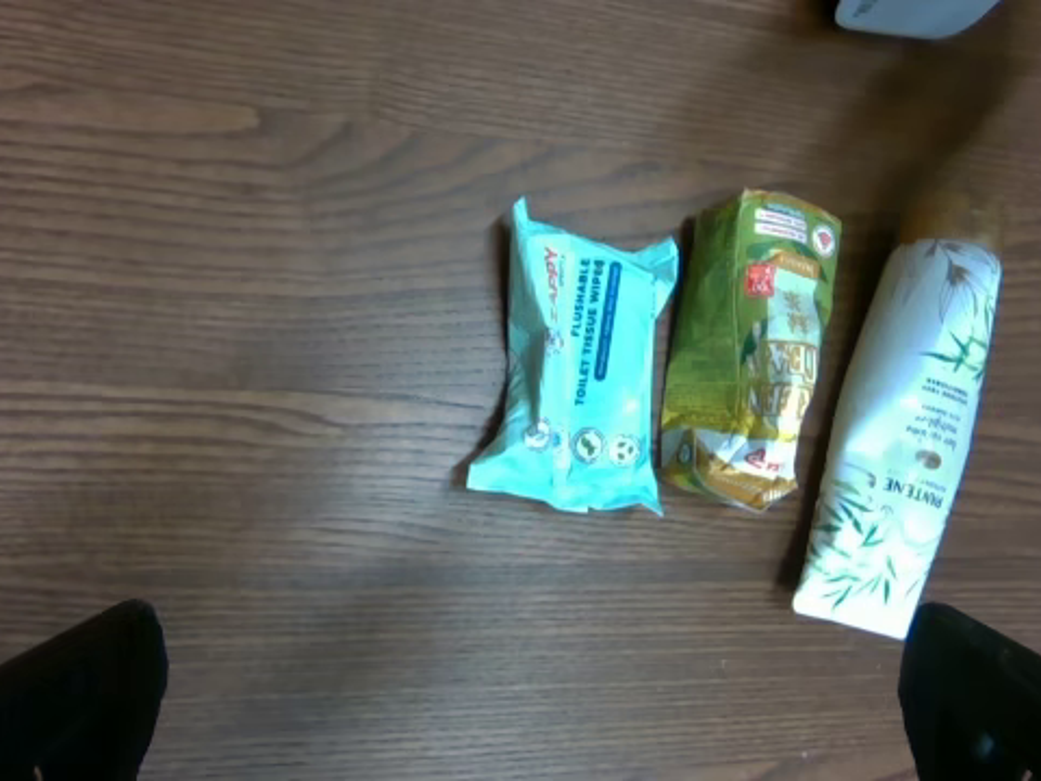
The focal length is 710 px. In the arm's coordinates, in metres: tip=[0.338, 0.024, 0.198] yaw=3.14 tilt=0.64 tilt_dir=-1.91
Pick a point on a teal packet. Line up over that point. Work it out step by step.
Teal packet: at (569, 456)
Going straight down, the gripper lands at: (398, 543)
Gap right in the picture: about 0.065 m
Gap up in the picture: about 0.036 m
Picture right, in the arm's axes = (cos(yaw), sin(yaw)) = (cos(3.14), sin(3.14)) = (-1.000, 0.002)
Picture up, in the arm's axes = (-sin(yaw), cos(yaw)) = (-0.002, -1.000)
Move = gap right * picture right + gap up * picture up = 0.065 * (-1.000, 0.002) + 0.036 * (-0.002, -1.000) = (-0.065, -0.036) m
Goal = tip + move = (0.338, 0.024) + (-0.065, -0.036) = (0.273, -0.012) m
Length of the move = sqrt((-0.065)^2 + (-0.036)^2) = 0.074 m
Lined up before the move (within 0.02 m)? 0.074 >= 0.02, so no
